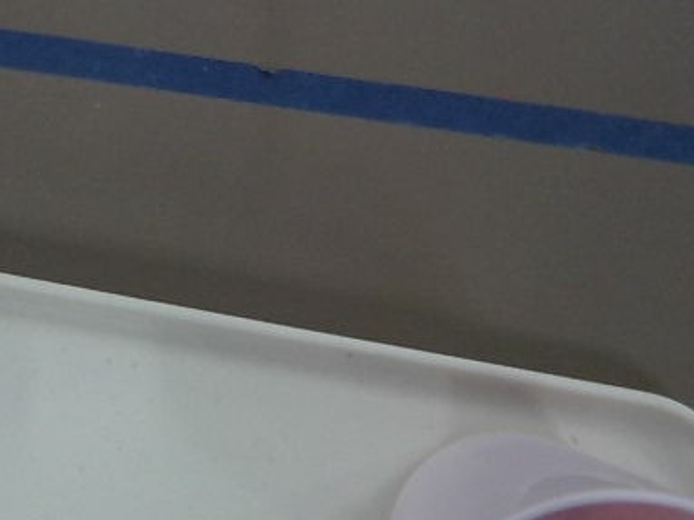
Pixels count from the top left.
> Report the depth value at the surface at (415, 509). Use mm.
209 millimeters
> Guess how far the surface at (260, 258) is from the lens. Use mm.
219 millimeters
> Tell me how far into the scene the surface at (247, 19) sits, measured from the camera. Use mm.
217 millimeters
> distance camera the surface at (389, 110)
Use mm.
220 millimeters
